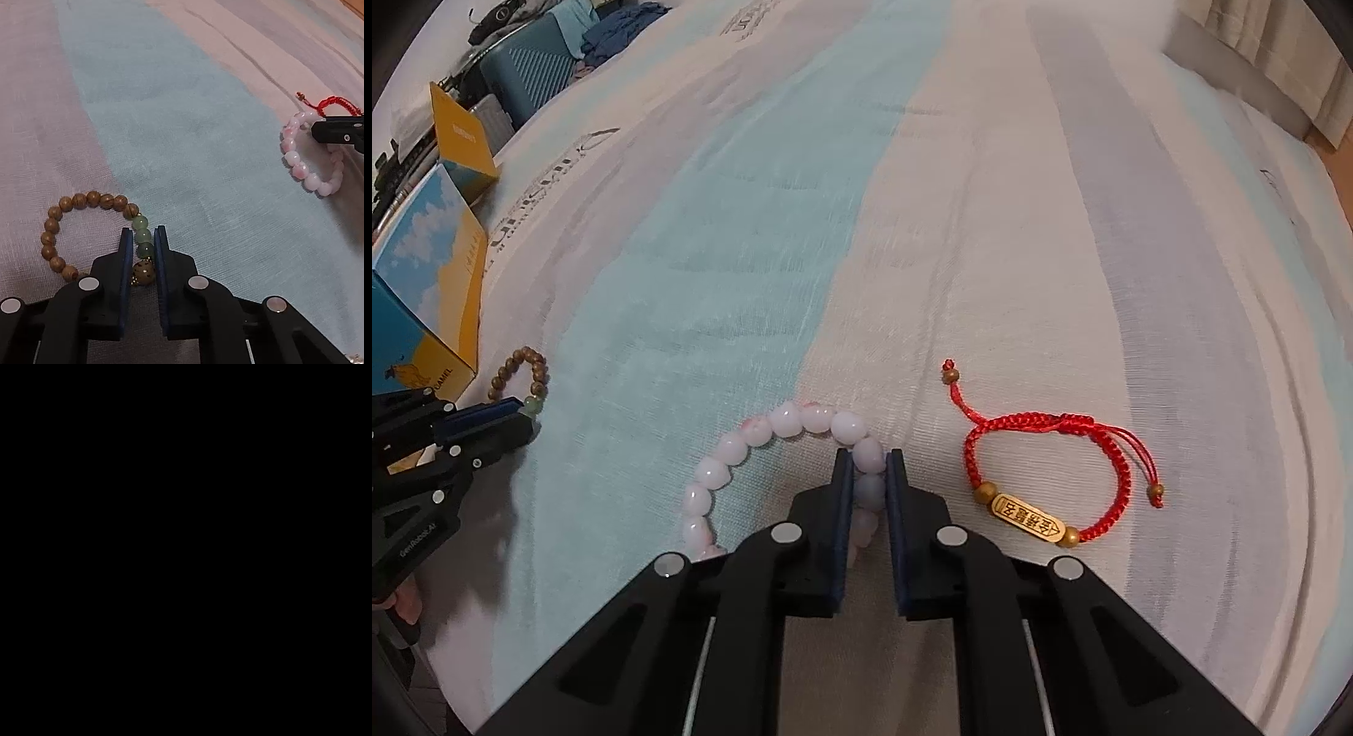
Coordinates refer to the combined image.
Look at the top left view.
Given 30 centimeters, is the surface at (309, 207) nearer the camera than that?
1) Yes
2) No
1

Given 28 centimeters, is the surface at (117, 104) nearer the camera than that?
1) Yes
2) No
1

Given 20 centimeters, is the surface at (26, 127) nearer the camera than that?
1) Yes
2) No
1

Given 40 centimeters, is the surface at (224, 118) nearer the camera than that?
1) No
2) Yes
2

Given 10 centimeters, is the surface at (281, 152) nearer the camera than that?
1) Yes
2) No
2

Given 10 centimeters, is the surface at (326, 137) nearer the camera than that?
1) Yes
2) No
2

